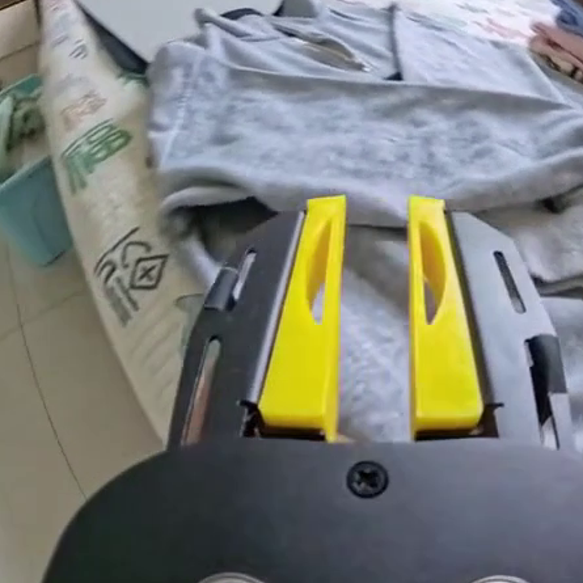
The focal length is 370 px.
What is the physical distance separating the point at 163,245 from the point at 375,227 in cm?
16.1

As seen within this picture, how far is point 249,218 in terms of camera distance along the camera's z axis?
277mm

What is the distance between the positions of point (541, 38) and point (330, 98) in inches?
19.49

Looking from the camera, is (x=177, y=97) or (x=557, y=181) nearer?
(x=557, y=181)

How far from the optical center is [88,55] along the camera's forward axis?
0.530m

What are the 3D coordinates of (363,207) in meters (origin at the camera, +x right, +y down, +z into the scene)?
(0.047, -0.055, 0.237)

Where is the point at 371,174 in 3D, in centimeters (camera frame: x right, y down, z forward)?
(6.1, -9.0, 27.2)

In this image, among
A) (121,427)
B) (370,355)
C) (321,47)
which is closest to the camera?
(370,355)

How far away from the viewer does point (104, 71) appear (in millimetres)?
483

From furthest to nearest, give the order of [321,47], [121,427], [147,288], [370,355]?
1. [121,427]
2. [321,47]
3. [147,288]
4. [370,355]

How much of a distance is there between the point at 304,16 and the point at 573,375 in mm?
612

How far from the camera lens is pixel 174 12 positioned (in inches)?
23.35

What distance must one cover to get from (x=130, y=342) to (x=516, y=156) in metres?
0.345

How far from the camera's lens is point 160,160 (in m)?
0.294

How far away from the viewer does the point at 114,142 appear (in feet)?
1.206

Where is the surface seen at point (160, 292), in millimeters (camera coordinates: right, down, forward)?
(-94, 4, 264)

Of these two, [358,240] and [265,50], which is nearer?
[358,240]

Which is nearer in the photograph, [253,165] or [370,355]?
[370,355]

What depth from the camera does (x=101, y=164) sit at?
13.90 inches

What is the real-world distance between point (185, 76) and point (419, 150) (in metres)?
0.250

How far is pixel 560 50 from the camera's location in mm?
432

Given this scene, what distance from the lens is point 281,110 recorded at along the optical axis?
33.9 centimetres

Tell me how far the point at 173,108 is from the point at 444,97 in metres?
0.279
